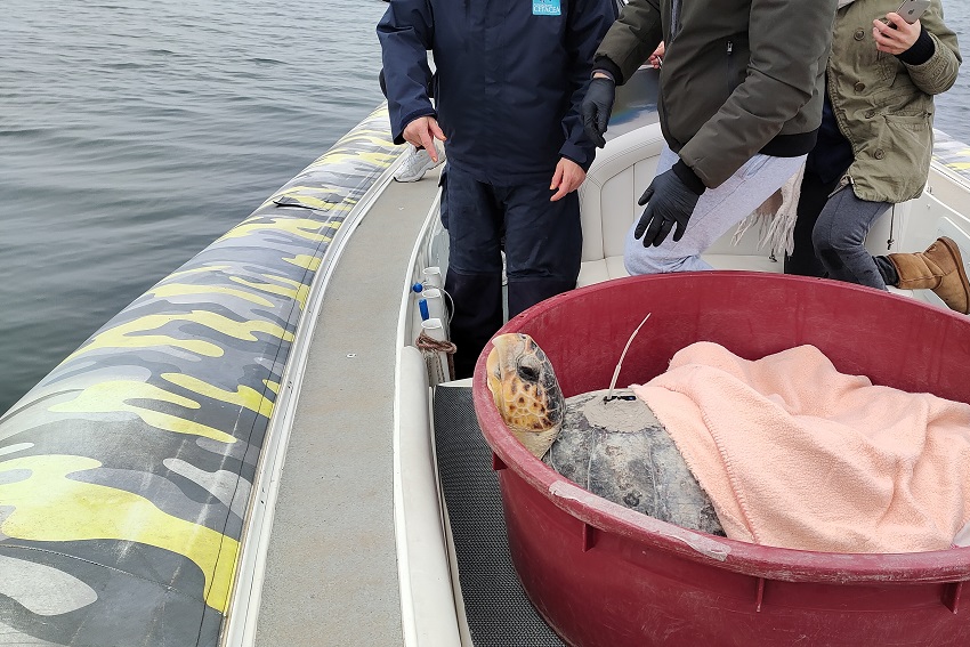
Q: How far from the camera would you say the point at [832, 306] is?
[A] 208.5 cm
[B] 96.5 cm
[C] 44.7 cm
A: A
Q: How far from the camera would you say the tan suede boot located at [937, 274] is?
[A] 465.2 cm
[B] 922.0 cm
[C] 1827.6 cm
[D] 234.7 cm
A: D
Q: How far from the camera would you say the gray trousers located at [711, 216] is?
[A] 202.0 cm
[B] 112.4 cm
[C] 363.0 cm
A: A
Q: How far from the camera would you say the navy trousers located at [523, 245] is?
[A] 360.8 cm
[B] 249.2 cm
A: B
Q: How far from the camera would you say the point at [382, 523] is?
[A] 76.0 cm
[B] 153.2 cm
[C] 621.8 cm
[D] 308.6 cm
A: B
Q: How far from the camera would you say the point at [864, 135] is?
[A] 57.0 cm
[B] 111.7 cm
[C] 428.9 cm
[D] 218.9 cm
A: D
